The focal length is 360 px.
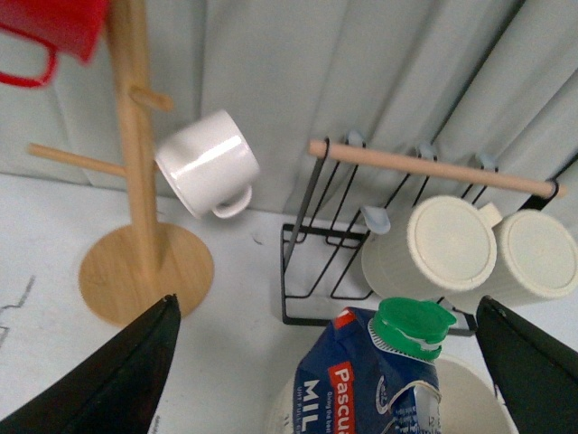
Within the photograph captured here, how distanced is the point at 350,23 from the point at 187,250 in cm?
26.5

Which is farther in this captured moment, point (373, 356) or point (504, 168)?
point (504, 168)

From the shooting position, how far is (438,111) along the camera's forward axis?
0.35 meters

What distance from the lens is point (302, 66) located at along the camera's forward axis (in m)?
0.30

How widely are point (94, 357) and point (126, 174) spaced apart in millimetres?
213

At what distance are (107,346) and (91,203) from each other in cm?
39.4

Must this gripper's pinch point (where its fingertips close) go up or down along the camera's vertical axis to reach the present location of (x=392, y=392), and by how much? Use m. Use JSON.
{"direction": "down", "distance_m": 0.044}

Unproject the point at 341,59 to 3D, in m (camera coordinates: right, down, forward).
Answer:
(0.045, -0.138, 0.303)

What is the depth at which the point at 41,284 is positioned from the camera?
34.0 centimetres

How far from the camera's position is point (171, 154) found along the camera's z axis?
26.9 cm

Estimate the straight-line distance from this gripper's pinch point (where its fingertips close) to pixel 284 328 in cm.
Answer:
28.0

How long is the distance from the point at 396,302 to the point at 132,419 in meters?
0.12

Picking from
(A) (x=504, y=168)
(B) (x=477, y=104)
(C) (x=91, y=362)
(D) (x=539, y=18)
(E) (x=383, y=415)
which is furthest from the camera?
(A) (x=504, y=168)

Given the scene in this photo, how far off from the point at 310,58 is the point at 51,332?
0.32m

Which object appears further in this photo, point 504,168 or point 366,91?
point 504,168

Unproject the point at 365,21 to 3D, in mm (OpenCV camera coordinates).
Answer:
(60, -158, 280)

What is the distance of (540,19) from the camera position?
26.8 cm

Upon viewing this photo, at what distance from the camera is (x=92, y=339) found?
1.042 ft

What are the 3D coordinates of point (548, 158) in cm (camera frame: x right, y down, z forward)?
(26.9, -6.6, 37.0)

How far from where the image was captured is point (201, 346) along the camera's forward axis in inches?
13.22

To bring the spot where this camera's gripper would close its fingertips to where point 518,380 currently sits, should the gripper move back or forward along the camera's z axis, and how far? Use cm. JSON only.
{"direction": "back", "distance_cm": 1.8}

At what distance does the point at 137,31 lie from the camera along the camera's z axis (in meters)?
0.19

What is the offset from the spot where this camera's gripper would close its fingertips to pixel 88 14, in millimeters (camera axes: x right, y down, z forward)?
(-97, -113, 56)

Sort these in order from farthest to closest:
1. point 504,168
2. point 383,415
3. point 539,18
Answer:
point 504,168 > point 539,18 > point 383,415

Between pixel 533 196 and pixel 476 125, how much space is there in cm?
8.5

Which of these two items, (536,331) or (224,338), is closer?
(536,331)

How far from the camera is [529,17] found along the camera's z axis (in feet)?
0.89
